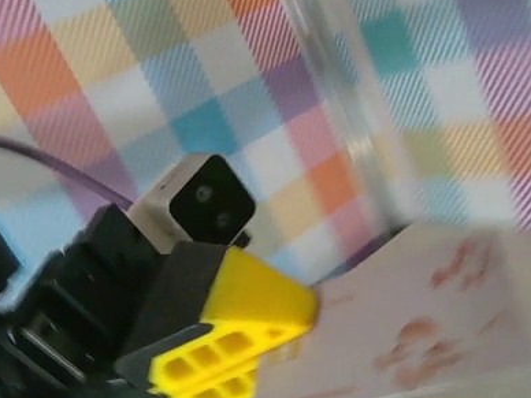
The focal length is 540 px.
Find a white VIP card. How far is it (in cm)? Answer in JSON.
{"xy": [426, 323], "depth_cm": 15.6}
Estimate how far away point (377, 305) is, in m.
0.172
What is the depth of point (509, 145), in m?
0.721
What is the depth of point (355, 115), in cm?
91.4
